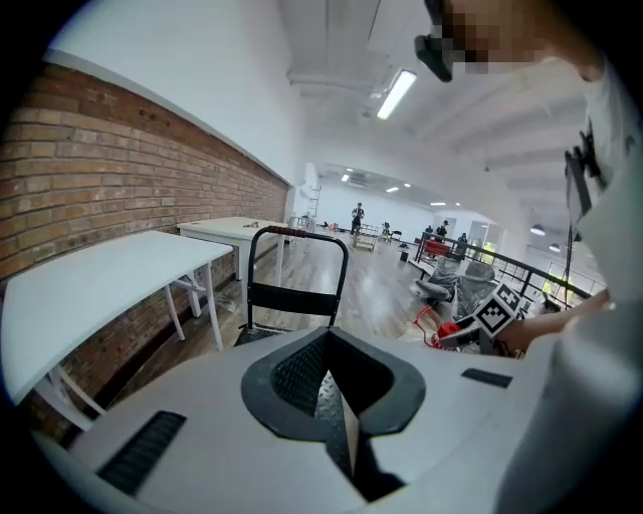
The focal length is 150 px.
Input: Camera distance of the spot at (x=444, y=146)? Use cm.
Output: Roughly 280.5 centimeters from the viewpoint.
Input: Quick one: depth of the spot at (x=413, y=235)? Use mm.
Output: Somewhere near 4666 millimeters.
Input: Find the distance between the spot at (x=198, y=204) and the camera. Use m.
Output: Somewhere near 0.927 meters.
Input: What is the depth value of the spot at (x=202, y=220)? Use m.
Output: The depth is 1.001 meters.
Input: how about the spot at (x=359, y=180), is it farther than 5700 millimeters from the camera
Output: no
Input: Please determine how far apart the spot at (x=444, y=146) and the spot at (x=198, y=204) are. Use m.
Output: I'd say 5.149 meters.
